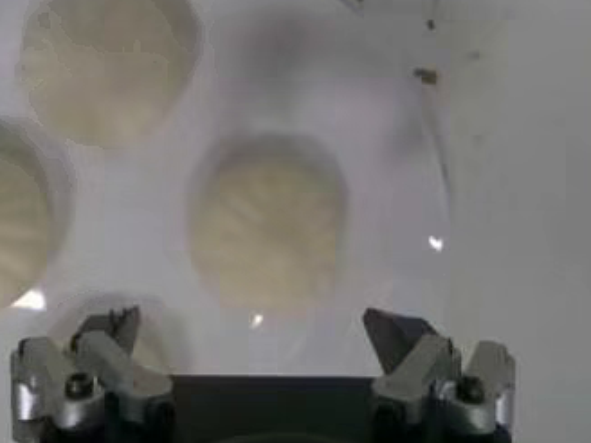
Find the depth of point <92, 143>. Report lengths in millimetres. 292
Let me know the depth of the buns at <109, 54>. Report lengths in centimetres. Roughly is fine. 29
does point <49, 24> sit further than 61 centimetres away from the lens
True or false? false
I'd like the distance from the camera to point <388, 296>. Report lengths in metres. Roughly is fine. 0.34
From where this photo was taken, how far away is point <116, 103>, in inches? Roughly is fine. 11
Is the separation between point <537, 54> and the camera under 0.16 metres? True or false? false
